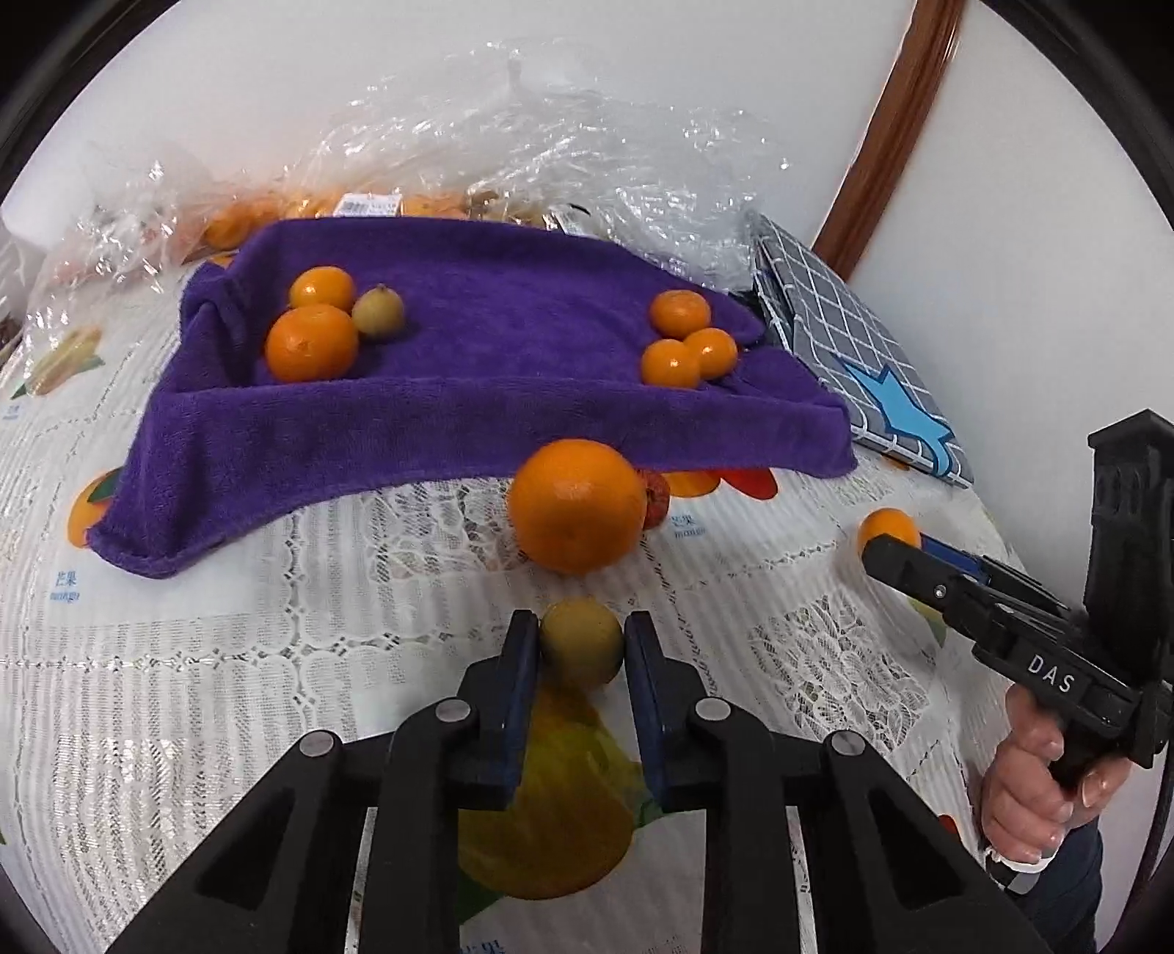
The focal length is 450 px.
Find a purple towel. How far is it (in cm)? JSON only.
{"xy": [523, 343], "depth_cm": 23.1}
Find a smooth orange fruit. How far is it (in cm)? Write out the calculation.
Location: (577, 501)
Edges: (513, 526), (644, 482)
Size in pixels = √((644 - 513)² + (526 - 482)²) = 138 px
True size ≈ 4.1 cm
Distance from the camera = focal length × true size / size in pixels = 450 × 4.1 / 138 = 13.4 cm
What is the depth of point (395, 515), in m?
0.145
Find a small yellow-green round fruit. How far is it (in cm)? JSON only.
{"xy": [580, 637], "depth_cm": 11.1}
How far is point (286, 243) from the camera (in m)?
0.205
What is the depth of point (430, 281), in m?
0.253
